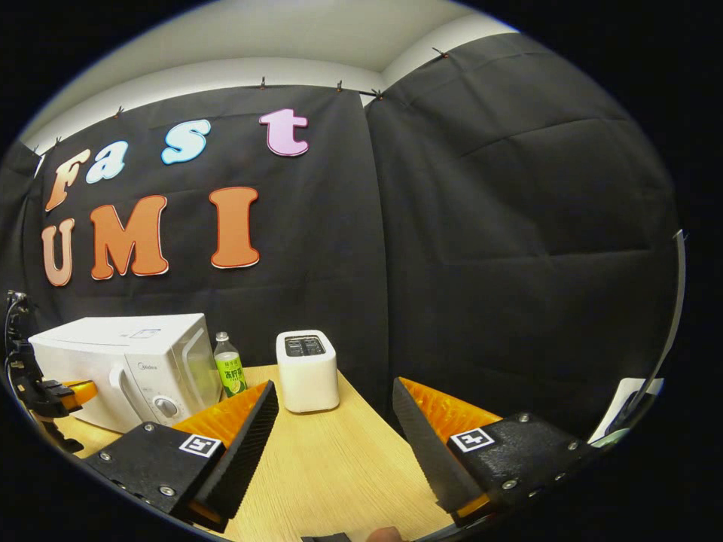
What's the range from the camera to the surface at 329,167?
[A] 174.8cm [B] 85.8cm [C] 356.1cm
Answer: B
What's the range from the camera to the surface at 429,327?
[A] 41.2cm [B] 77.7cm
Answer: B
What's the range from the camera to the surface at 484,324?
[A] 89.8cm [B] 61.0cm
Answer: B
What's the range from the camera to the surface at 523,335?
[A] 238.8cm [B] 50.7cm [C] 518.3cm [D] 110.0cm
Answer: B
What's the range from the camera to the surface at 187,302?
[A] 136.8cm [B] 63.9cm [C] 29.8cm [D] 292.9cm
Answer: B
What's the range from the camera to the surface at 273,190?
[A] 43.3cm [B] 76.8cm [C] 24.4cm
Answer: B
